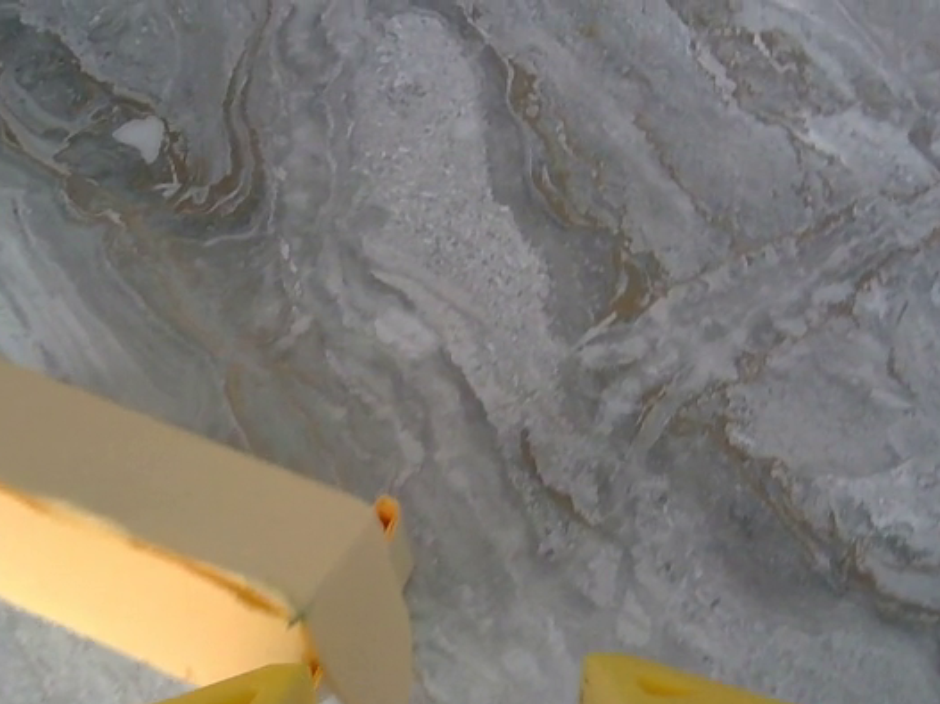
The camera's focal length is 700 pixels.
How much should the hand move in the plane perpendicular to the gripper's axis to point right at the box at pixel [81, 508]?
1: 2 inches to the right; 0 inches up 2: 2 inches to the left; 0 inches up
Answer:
2: 2 inches to the left; 0 inches up
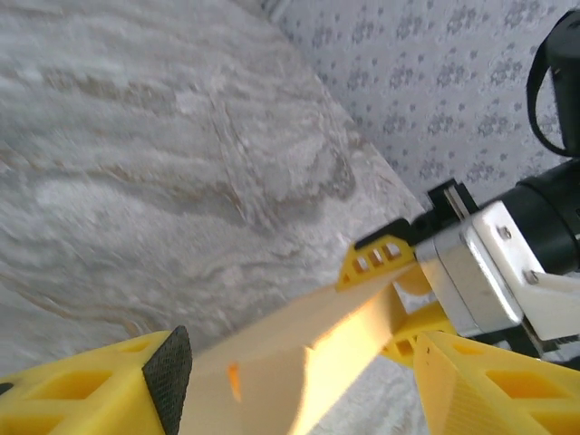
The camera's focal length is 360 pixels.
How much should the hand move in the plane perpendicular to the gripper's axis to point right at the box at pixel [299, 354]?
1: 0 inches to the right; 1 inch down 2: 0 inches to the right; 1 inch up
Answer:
1: 0 inches to the right; 1 inch down
